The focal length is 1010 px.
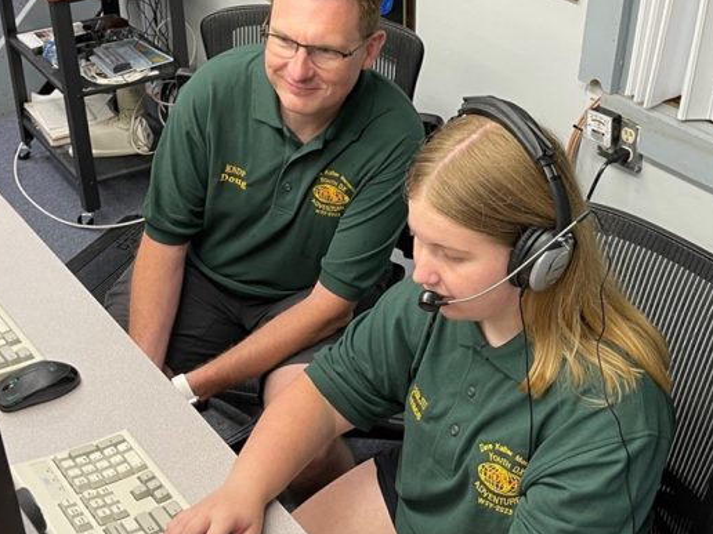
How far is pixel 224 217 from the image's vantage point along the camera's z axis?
183 centimetres

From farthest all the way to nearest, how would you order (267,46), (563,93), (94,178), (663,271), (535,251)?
(94,178) > (563,93) > (267,46) > (663,271) > (535,251)

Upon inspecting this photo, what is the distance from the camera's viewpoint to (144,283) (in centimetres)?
180

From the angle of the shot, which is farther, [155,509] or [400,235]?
[400,235]

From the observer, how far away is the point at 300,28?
1557 mm

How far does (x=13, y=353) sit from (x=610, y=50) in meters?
1.13

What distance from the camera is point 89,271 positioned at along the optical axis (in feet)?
6.43

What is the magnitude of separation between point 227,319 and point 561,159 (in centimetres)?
96

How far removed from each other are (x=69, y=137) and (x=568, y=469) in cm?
240

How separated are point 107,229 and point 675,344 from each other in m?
1.81

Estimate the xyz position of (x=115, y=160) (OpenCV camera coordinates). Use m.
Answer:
(-0.77, -0.34, 3.26)

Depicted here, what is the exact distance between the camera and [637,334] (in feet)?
3.75

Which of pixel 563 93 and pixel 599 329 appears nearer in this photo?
pixel 599 329

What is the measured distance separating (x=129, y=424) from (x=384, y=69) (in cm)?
101

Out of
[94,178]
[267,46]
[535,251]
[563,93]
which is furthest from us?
[94,178]

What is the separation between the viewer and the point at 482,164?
1.07 metres

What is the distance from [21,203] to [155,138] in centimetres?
46

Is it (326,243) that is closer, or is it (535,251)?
(535,251)

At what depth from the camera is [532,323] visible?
3.71 ft

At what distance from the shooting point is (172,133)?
1754 millimetres

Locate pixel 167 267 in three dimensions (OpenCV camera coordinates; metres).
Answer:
(-0.33, 0.00, 1.81)

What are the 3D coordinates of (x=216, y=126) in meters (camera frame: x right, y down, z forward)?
(-0.24, -0.24, 1.75)

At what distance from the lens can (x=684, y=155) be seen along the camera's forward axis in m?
1.77
